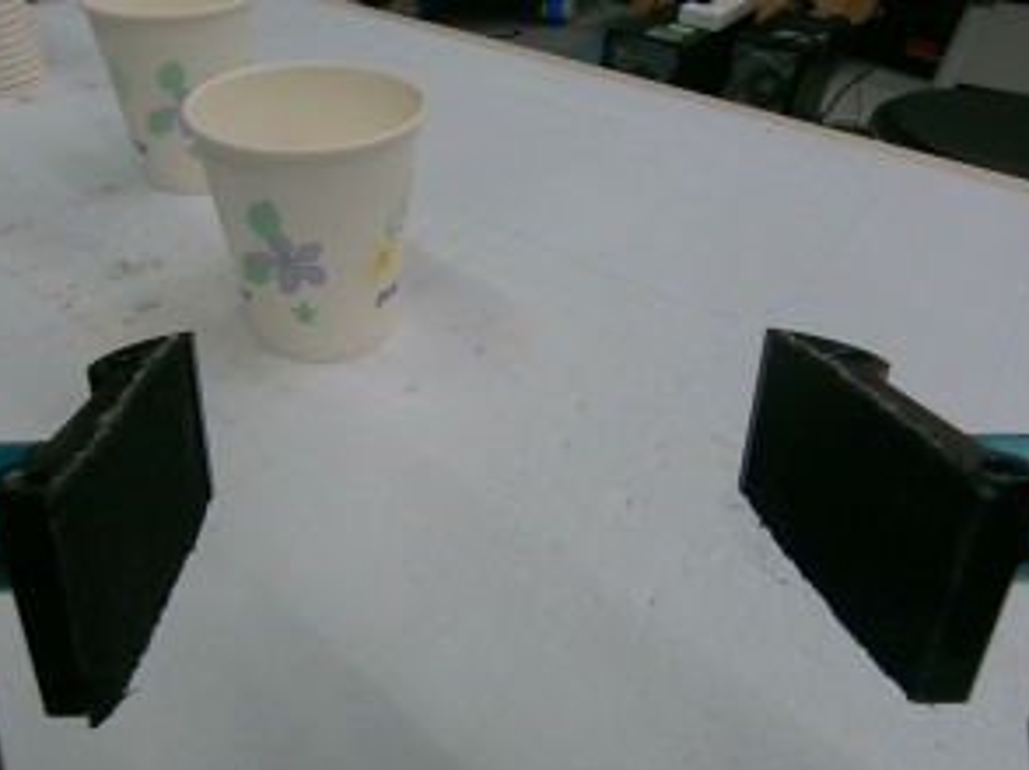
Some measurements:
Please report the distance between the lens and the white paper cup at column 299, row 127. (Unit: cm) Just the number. 26.0
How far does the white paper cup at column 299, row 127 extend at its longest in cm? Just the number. 9.7
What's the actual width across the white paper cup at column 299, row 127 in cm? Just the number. 5.7
